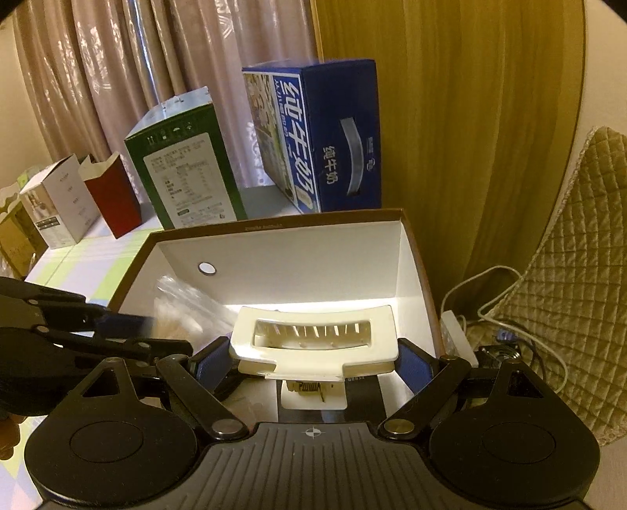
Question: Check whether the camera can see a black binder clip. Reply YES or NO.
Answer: NO

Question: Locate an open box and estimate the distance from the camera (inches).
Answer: column 274, row 251, 10.6 inches

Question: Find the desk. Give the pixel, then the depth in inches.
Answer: column 90, row 259, 18.4 inches

